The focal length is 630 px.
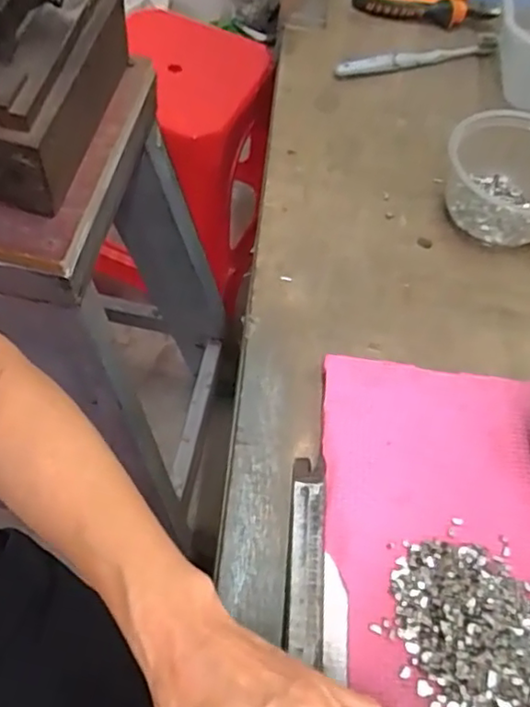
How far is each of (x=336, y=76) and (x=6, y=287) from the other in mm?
376

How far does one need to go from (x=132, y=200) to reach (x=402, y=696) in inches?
27.48

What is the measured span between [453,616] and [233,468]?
160mm

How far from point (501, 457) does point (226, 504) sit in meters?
0.187

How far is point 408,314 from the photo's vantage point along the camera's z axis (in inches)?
19.82

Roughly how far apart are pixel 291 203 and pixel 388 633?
353 millimetres

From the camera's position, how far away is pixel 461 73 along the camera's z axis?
680 millimetres

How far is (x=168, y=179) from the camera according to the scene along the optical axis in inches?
32.16

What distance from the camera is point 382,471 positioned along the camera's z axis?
41.1 cm

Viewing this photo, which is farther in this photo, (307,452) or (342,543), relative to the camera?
(307,452)

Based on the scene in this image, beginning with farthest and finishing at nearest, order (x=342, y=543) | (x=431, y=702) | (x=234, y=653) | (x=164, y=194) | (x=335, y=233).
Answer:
(x=164, y=194)
(x=335, y=233)
(x=342, y=543)
(x=431, y=702)
(x=234, y=653)

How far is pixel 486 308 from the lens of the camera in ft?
1.679

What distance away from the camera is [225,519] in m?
0.395

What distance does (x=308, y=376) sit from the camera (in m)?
0.462

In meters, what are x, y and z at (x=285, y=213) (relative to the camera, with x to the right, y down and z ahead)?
(0.016, -0.117, 0.550)

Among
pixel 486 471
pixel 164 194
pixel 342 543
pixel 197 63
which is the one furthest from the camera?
pixel 197 63

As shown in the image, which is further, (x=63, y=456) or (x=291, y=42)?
(x=291, y=42)

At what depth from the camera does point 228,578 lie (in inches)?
14.76

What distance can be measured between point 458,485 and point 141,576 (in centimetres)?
21.7

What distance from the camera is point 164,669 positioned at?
0.285 m

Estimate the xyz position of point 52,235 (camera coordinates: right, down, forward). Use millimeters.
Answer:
(-189, -103, 557)

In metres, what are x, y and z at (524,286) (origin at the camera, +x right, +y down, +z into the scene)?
(0.206, -0.051, 0.525)

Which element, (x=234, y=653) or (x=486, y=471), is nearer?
(x=234, y=653)
